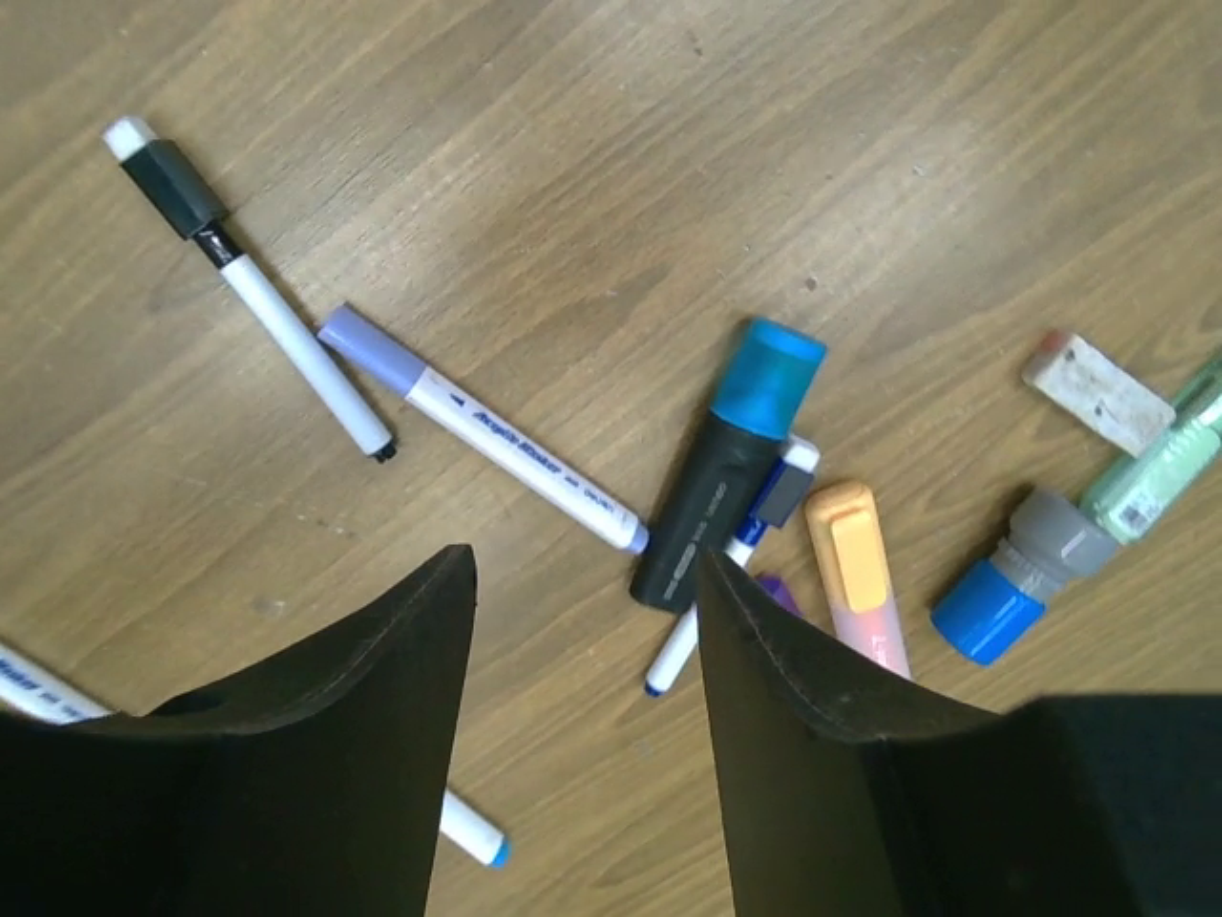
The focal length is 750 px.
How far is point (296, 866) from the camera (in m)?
0.068
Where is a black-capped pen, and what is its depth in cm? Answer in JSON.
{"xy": [251, 287], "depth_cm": 20.9}
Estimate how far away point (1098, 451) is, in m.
0.272
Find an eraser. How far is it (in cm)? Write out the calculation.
Pixel: (1098, 383)
Opposite edges: (1079, 420), (1118, 365)
Span in pixels = sqrt((1118 - 1079)**2 + (420 - 365)**2) = 67 px
True span ~ 2.1 cm
Depth = focal length * true span / span in pixels = 750 * 2.1 / 67 = 23.5 cm
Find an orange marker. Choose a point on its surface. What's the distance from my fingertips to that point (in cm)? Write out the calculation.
Where the fingertips would meet: at (583, 562), depth ~ 14.9 cm
Orange marker: at (858, 595), depth ~ 26.4 cm
Forward = object depth - fingertip depth = 26.4 - 14.9 = 11.5 cm
Right of the fingertips ~ 9.2 cm
Down from the fingertips ~ 2.6 cm
Total distance = sqrt(forward**2 + right**2 + down**2) = sqrt(11.5**2 + 9.2**2 + 2.6**2) = 15.0 cm
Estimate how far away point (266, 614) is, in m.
0.260
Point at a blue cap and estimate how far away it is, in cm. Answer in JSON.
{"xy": [770, 379], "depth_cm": 22.9}
